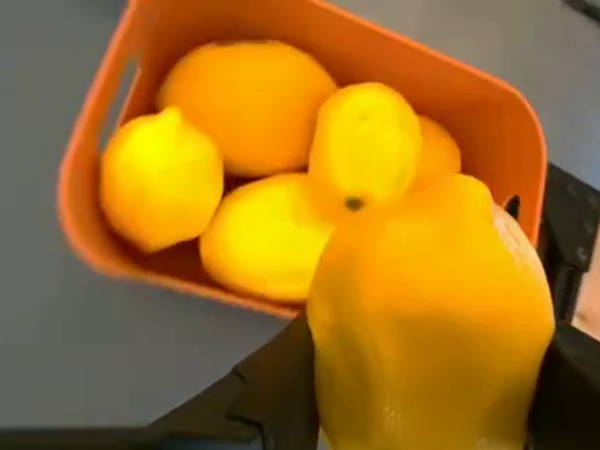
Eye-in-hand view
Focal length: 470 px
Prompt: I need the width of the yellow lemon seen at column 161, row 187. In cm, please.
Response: around 5.1 cm

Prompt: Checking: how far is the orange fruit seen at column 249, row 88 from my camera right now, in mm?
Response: around 213 mm

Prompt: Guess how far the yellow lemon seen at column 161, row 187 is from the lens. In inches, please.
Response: around 7.5 in

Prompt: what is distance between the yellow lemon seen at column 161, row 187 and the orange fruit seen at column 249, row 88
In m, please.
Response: around 0.062 m

